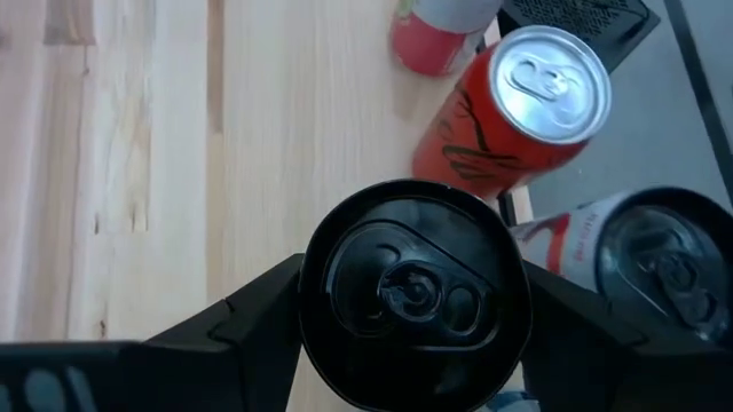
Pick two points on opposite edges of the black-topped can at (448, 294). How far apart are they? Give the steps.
Physical size ≈ 5.4 cm
Edges: (300, 297), (528, 293)
Apparent size = sqrt((528 - 300)^2 + (297 - 293)^2) = 228 px
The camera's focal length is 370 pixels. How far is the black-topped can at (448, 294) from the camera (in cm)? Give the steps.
Distance = focal length * physical size / apparent size = 370 * 5.4 / 228 = 8.8 cm
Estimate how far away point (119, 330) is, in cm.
26.7
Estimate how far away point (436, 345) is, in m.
0.084
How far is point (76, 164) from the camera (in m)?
0.292
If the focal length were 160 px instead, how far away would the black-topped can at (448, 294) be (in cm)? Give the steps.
Distance = focal length * physical size / apparent size = 160 * 5.4 / 228 = 3.8 cm
